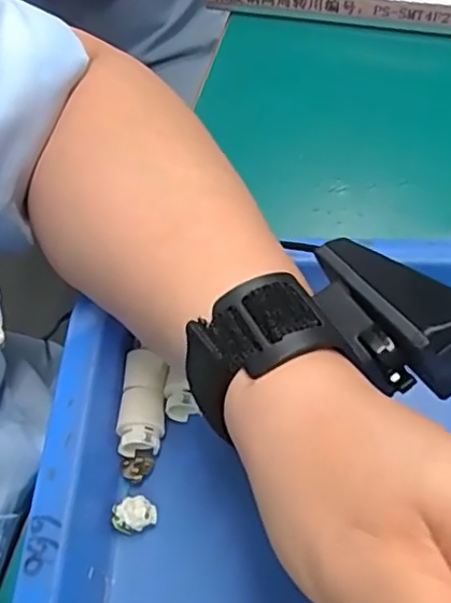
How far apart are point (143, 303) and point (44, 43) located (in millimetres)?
136

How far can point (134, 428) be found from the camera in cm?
28.6

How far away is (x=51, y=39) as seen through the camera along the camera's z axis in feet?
0.943

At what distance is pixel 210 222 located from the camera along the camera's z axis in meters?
0.241

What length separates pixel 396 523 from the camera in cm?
14.8

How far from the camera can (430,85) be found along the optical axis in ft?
1.623

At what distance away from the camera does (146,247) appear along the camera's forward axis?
23.0 cm

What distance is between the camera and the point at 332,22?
46.4cm

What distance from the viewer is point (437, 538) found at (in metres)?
0.145

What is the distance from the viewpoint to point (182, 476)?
0.957 ft

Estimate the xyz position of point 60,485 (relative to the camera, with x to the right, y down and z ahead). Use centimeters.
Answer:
(-6.6, 7.3, 25.9)

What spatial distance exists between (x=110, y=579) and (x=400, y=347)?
159mm

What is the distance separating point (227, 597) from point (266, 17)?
1.292 feet

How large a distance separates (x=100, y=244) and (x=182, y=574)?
0.141 m

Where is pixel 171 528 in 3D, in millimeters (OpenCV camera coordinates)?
(-24, 97, 281)

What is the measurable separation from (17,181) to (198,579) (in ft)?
0.613

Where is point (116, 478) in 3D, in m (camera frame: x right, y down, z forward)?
(-0.049, 0.079, 0.291)
